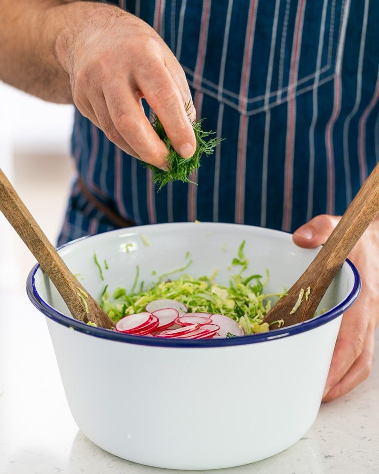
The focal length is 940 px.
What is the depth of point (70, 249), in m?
0.872
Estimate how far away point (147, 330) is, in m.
0.810
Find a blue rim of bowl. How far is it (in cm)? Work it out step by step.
Position in the image: (189, 342)
Opposite edges: (33, 304), (341, 314)
Apparent size = √((341 − 33)² + (314 − 304)²) = 308 px
Real size ≈ 23.0 cm
Depth = focal length × real size / apparent size = 940 × 23.0 / 308 = 70.2 cm
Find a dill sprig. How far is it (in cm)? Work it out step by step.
Position in the image: (178, 162)
Opposite edges: (155, 184), (204, 131)
Apparent size = √((204 − 155)² + (184 − 131)²) = 72 px
Real size ≈ 6.1 cm
Depth = focal length × real size / apparent size = 940 × 6.1 / 72 = 79.6 cm
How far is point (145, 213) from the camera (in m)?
1.107
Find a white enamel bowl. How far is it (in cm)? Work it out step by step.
Position in the image: (193, 374)
Opposite edges: (53, 339), (328, 367)
Apparent size = √((328 − 53)² + (367 − 339)²) = 276 px
Real size ≈ 21.4 cm
Depth = focal length × real size / apparent size = 940 × 21.4 / 276 = 72.9 cm
